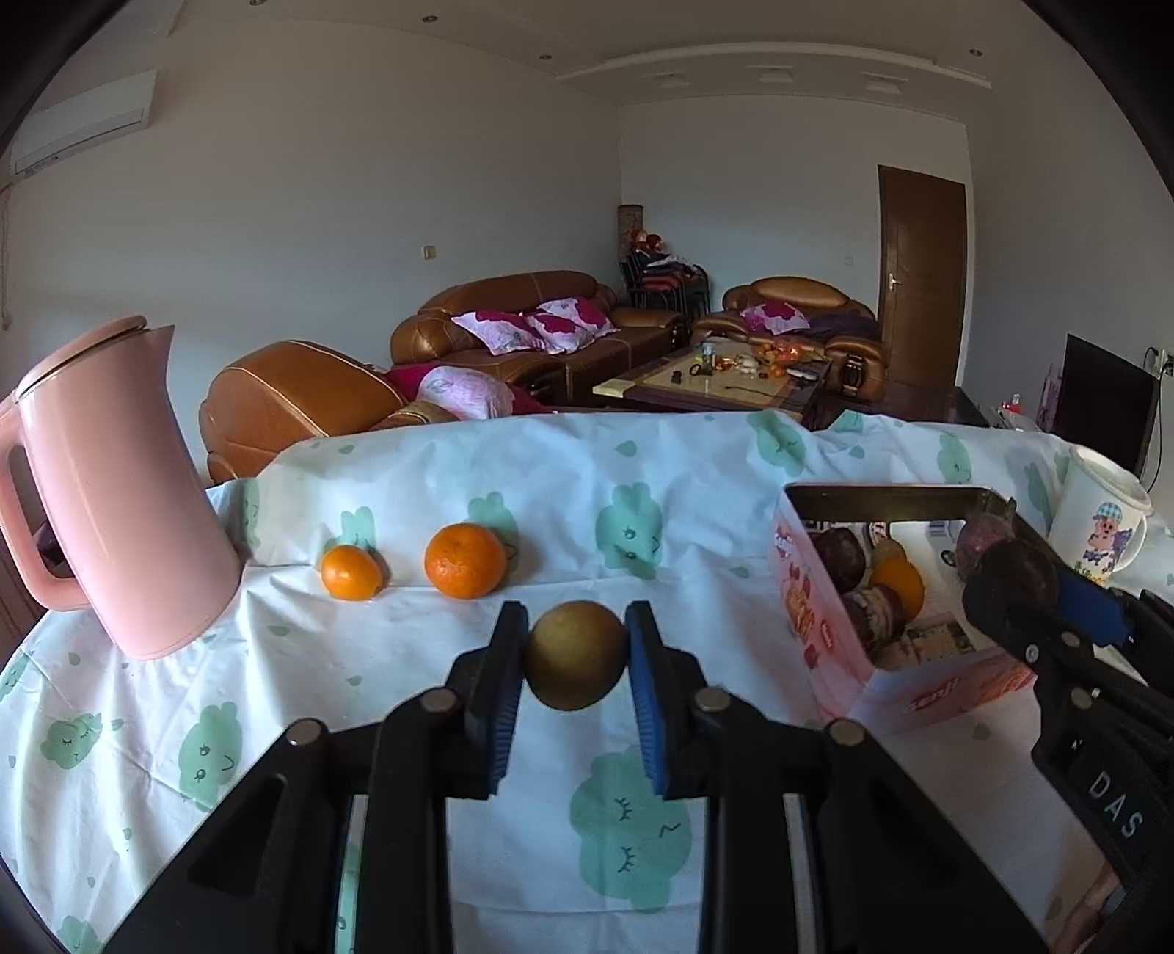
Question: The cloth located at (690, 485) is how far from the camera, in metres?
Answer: approximately 0.28m

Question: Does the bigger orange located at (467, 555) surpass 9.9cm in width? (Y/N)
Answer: N

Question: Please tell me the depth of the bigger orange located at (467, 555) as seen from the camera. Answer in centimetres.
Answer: approximately 24cm

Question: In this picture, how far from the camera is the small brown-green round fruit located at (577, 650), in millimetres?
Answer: approximately 103mm

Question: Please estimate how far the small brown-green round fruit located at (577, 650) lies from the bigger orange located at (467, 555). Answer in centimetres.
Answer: approximately 15cm

